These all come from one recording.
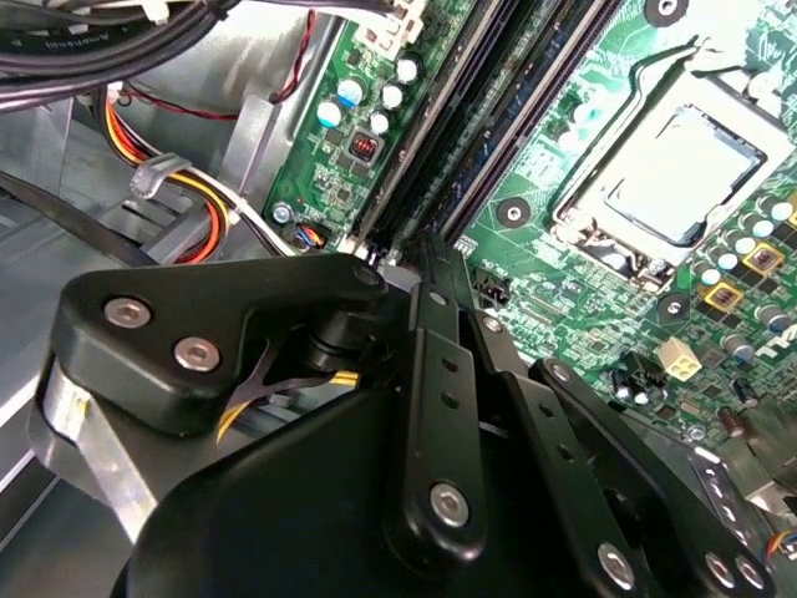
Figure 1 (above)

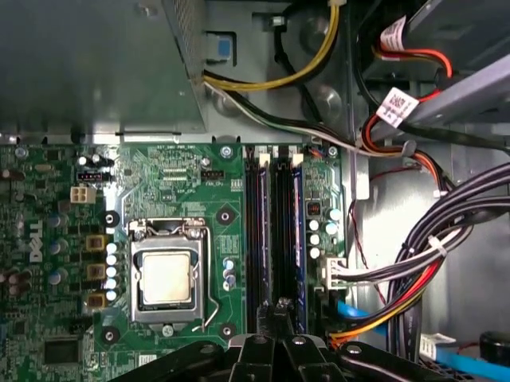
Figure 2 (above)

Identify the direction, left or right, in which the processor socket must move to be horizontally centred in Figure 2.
right

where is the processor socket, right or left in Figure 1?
right

